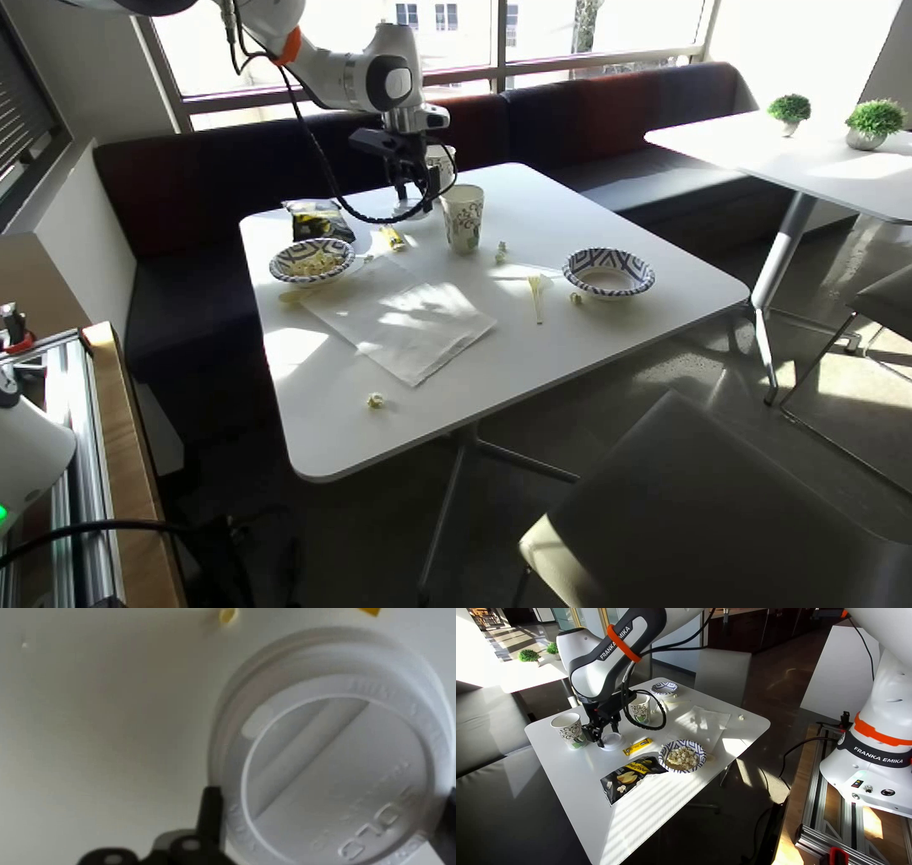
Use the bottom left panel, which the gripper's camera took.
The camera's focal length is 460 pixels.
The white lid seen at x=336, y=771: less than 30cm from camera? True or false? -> true
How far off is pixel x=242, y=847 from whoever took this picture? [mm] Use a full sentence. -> Relative to the camera, pixel x=242, y=847 sits at a depth of 167mm.
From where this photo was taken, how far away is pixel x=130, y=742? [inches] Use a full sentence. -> The range from the camera to pixel x=130, y=742 is 7.4in.
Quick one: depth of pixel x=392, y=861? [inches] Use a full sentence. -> The camera sees pixel x=392, y=861 at a depth of 6.5in.
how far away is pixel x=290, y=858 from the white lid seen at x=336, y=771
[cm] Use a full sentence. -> The distance separating the white lid seen at x=336, y=771 and pixel x=290, y=858 is roughly 3.7cm.
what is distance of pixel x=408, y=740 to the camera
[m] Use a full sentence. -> The z-distance from the camera to pixel x=408, y=740 is 0.154m.
